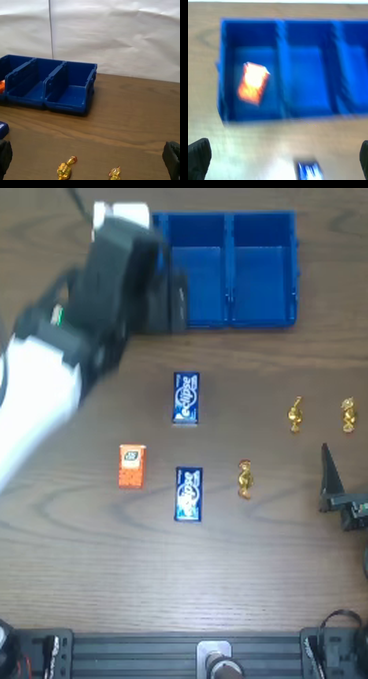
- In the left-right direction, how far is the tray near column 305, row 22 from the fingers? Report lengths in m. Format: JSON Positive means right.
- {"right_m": 0.026}
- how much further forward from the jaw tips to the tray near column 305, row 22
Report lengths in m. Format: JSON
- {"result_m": 0.241}
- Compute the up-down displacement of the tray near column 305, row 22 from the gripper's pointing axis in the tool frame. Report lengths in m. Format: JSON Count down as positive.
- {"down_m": -0.054}
